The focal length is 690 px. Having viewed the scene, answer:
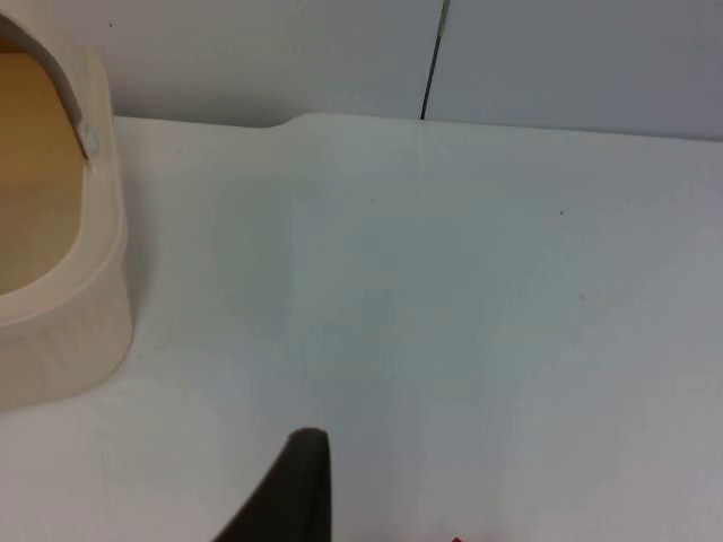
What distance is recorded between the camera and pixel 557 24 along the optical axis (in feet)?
1.992

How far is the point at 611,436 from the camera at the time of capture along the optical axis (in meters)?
0.518

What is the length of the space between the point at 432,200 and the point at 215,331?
23.8 cm

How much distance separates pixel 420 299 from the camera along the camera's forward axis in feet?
1.893

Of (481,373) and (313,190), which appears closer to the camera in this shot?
(481,373)

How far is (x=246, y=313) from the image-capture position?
0.556 metres

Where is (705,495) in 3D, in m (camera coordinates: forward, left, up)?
(0.497, -0.247, -0.147)

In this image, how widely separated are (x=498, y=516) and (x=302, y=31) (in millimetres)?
440

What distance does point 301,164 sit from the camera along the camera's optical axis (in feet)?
2.160

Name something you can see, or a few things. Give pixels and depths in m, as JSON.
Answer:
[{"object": "box", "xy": [62, 306], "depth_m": 0.395}]

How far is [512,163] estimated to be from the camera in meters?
0.682

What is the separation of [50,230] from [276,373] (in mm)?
230

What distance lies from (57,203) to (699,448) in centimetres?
55.3

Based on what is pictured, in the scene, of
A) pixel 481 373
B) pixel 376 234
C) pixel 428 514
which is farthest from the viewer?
pixel 376 234

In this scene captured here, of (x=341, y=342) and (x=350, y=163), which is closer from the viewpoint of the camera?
(x=341, y=342)

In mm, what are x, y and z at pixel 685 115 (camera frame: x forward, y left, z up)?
(698, -326, 176)

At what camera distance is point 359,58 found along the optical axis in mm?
644

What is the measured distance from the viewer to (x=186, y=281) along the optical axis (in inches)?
22.42
